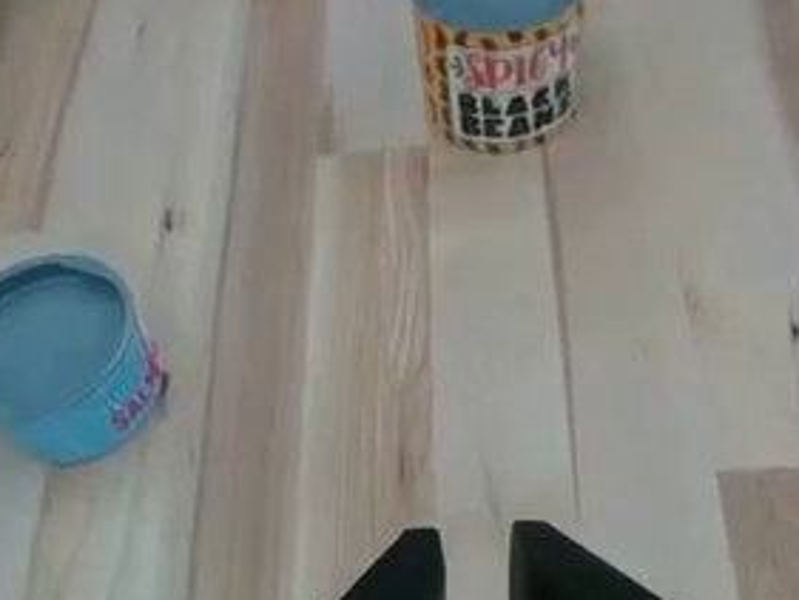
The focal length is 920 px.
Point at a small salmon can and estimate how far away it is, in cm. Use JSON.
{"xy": [58, 371], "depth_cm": 30.6}
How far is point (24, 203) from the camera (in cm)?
37.9
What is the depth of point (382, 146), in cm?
37.2
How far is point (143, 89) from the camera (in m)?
0.40
